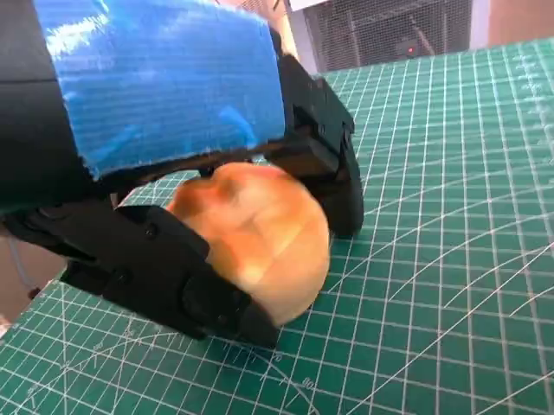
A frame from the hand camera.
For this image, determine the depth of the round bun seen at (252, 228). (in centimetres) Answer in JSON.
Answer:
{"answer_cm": 11.6}
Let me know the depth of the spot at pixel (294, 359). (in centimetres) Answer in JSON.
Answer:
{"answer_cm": 12.9}
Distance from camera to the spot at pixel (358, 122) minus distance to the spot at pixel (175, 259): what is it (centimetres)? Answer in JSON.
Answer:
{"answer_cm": 15.8}
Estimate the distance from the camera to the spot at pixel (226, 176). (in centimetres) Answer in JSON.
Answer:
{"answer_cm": 11.9}
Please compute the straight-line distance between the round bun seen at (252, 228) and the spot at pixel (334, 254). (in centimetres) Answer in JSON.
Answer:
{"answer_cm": 6.0}
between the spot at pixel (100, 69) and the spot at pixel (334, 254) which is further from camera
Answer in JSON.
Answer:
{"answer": "spot at pixel (334, 254)"}
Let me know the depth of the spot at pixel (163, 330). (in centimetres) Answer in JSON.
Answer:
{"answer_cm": 15.7}
